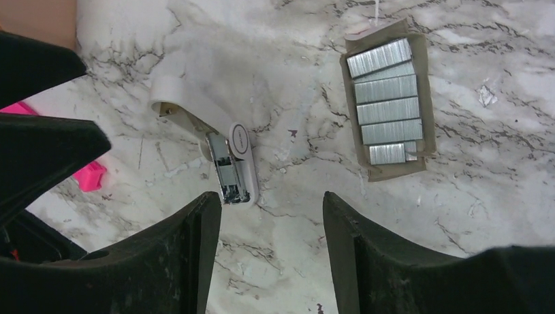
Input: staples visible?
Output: Yes.
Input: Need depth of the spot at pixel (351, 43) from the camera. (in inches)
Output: 7.1 inches.
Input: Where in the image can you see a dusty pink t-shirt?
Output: Not in view.
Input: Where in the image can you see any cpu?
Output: Not in this picture.
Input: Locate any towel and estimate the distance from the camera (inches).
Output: Not in this picture.
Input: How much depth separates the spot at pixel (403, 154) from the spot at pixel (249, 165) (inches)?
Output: 1.6 inches.
